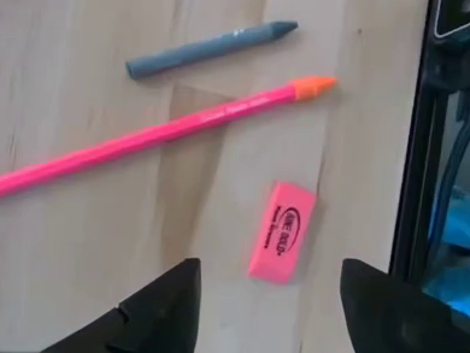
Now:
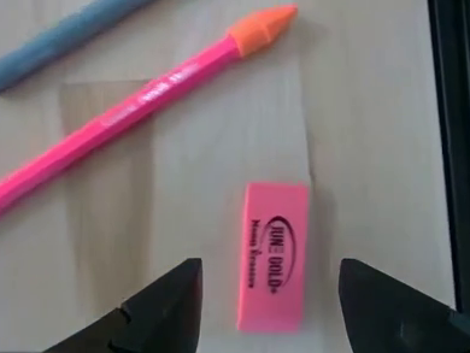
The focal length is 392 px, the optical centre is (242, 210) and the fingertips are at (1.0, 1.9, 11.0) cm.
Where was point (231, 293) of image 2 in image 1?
[252, 248]
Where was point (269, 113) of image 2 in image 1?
[302, 141]
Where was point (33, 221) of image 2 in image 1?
[134, 169]
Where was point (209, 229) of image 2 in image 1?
[247, 203]
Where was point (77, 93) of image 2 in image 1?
[184, 93]
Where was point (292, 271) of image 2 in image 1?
[293, 245]
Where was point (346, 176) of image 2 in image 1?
[339, 194]
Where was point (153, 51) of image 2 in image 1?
[237, 80]
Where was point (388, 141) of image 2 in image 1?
[369, 178]
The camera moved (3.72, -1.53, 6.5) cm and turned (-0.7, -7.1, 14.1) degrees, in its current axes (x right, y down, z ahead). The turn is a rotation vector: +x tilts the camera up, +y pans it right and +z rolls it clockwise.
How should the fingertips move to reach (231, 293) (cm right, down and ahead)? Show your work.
In image 1: (252, 248)
Lens distortion: small
Without the rotation = (252, 248) rotated by (0.7, 7.1, -14.1) degrees = (309, 234)
Parallax in x = 309 - 231 = 78 px
Pixels from centre = 309 - 242 = 67 px
Depth = (focal length * move right - pixels from centre * move ahead) / parallax = (392 * 3.72 - 67 * 6.5) / 78 = (1458.24 - 435.5) / 78 = 1022.74 / 78 = 13.1 cm
Right of the camera = (x - centre x) * depth / focal length = (231 - 242) * 13.1 / 392 = -0.4 cm
Down from the camera = (y - centre y) * depth / focal length = (293 - 210) * 13.1 / 392 = 2.8 cm
Offset = (right, down, depth) - fingertips = (-0.4, 2.8, 13.1) - (1.0, 1.9, 11.0) = (-1.4, 0.9, 2.1) cm
Would the fingertips close on that exact spot? no
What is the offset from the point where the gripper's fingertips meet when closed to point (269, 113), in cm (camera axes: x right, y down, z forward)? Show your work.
In image 1: (302, 141)
Lens distortion: small
Without the rotation = (302, 141) rotated by (0.7, 7.1, -14.1) degrees = (333, 115)
Parallax in x = 333 - 269 = 64 px
Pixels from centre = 333 - 242 = 91 px
Depth = (focal length * move right - pixels from centre * move ahead) / parallax = (392 * 3.72 - 91 * 6.5) / 64 = (1458.24 - 591.5) / 64 = 866.74 / 64 = 13.5 cm
Right of the camera = (x - centre x) * depth / focal length = (269 - 242) * 13.5 / 392 = 0.9 cm
Down from the camera = (y - centre y) * depth / focal length = (113 - 210) * 13.5 / 392 = -3.3 cm
Offset = (right, down, depth) - fingertips = (0.9, -3.3, 13.5) - (1.0, 1.9, 11.0) = (-0.1, -5.2, 2.5) cm
Would the fingertips close on that exact spot? no
